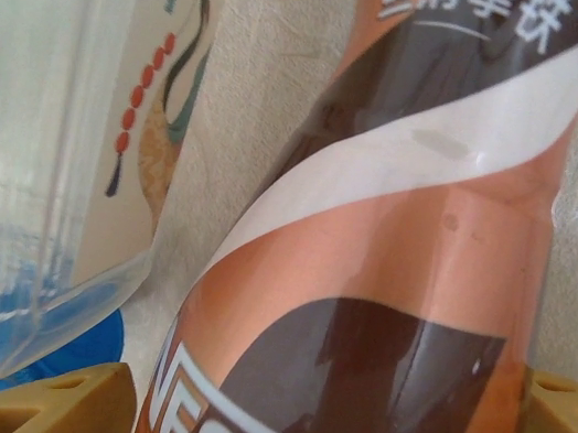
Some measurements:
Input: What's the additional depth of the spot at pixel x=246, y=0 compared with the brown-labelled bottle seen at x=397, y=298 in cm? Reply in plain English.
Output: The spot at pixel x=246, y=0 is farther by 4 centimeters.
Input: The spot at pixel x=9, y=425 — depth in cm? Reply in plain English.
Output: Depth: 7 centimeters.
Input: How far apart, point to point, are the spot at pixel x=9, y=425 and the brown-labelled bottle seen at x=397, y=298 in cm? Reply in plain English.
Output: About 7 centimeters.
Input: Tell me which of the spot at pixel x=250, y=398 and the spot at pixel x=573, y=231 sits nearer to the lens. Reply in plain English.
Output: That's the spot at pixel x=250, y=398.
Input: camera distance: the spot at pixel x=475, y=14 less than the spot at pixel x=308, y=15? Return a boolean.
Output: true
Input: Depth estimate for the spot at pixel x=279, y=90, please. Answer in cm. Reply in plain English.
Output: The depth is 9 centimeters.
